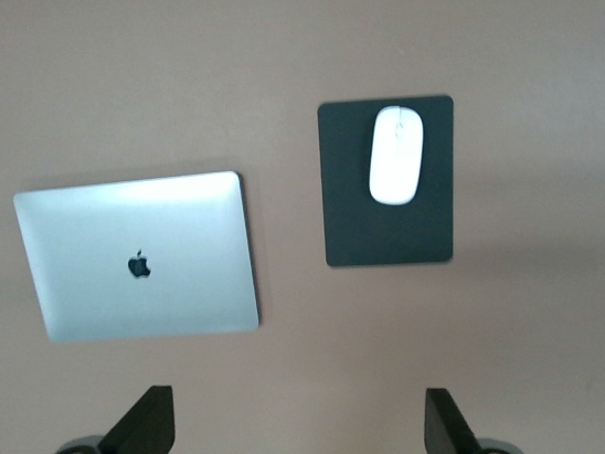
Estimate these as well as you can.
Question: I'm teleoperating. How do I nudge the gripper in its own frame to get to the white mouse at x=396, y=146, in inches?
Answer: Go 3.6 in right, 5.9 in up and 13.7 in forward.

